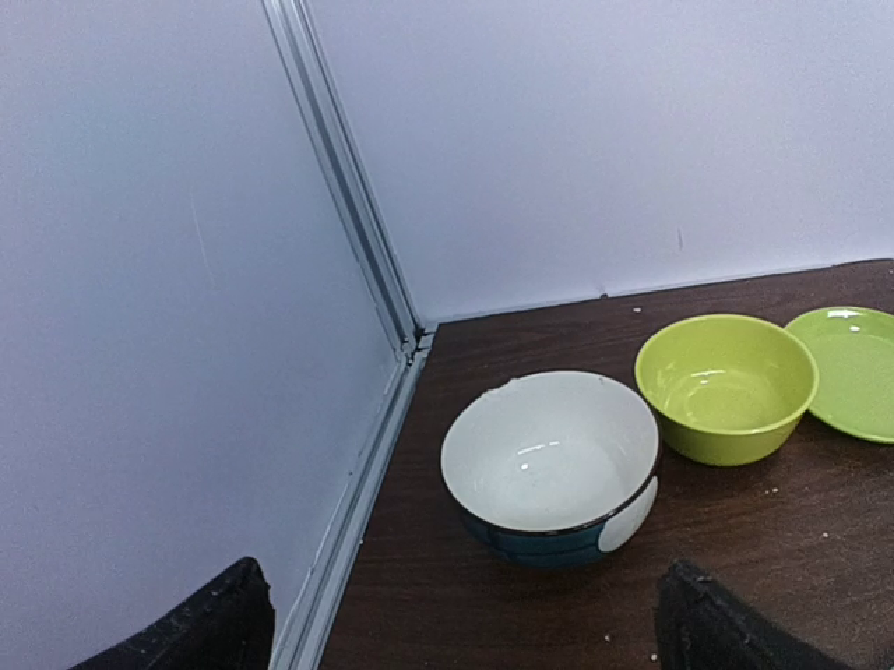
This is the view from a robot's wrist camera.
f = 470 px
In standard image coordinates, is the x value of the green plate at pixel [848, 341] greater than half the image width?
yes
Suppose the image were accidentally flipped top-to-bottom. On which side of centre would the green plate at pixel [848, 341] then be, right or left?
right
